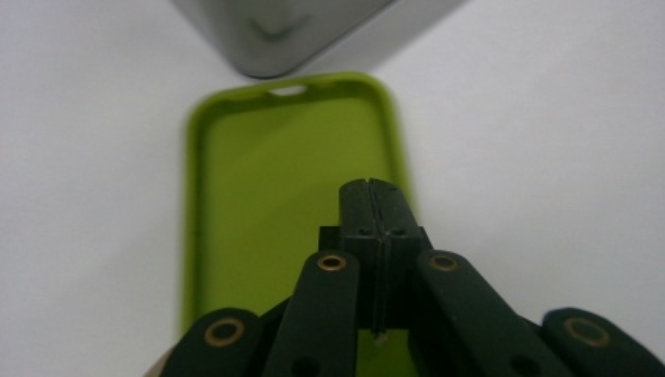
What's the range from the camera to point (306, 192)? about 12.3 cm
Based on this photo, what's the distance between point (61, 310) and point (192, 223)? about 5.2 cm
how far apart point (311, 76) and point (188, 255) about 8.4 cm
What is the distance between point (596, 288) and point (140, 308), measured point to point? about 15.0 cm
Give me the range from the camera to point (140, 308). about 11.4 cm
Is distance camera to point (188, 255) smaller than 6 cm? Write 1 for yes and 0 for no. 0
